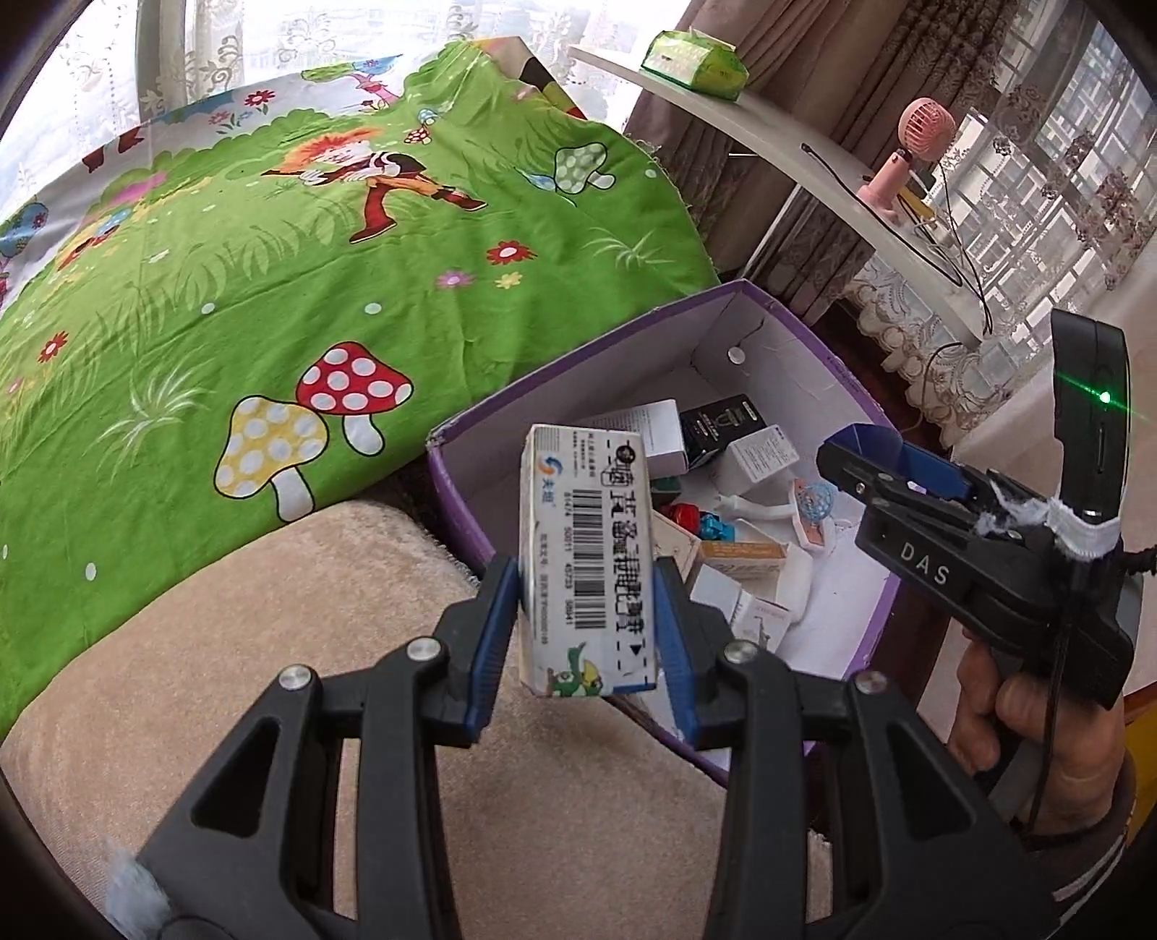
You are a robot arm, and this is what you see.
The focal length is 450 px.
The white carton located at (587, 557) measures 35 millimetres across.
Measured from the camera, the white carton located at (587, 557) is 110 millimetres away.
